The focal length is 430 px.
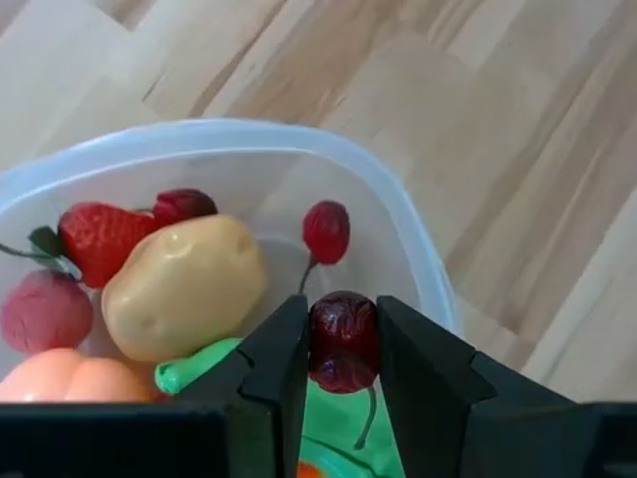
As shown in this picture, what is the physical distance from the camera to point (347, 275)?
0.174 m

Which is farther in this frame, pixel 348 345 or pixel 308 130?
pixel 308 130

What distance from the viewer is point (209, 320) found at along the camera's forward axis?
0.142 metres

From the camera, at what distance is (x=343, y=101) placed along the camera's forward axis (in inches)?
7.15

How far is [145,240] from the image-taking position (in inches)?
5.68

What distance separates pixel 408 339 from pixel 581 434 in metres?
0.042

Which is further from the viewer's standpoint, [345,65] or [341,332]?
[345,65]

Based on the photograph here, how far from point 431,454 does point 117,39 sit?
0.192 metres

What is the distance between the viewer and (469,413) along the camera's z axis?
6.0cm

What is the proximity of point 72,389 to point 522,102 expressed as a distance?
0.203m

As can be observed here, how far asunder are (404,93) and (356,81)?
0.069 feet

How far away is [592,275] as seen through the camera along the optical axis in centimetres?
18.2

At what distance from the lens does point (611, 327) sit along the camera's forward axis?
18.0 centimetres

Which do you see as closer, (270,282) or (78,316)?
(78,316)

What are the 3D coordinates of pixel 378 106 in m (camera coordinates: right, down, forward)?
(0.025, -0.056, 0.182)

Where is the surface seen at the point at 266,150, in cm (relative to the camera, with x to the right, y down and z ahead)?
(-2.2, -3.6, 17.7)

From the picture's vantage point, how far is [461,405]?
2.47 inches

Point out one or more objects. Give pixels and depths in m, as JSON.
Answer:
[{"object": "strawberry", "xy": [102, 239], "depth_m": 0.146}, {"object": "loose red berry", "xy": [325, 229], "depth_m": 0.159}, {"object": "beige potato", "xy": [185, 287], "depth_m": 0.137}, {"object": "dark red berry", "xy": [343, 341], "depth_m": 0.097}]
